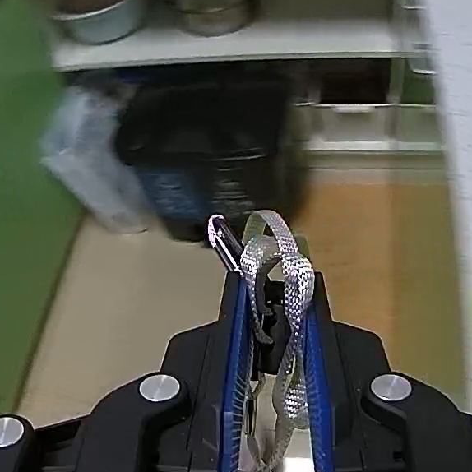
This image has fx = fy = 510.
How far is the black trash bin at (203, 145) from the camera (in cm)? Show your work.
Actual span ≈ 36.8 cm
Opposite edges: (128, 166), (288, 152)
Apparent span = √((288 − 128)² + (166 − 152)²) = 161 px
Distance = focal length × actual span / apparent span = 510 × 36.8 / 161 = 116.6 cm
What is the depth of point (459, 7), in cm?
54.5
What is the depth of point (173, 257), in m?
1.361
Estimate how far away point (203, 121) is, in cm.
115.6
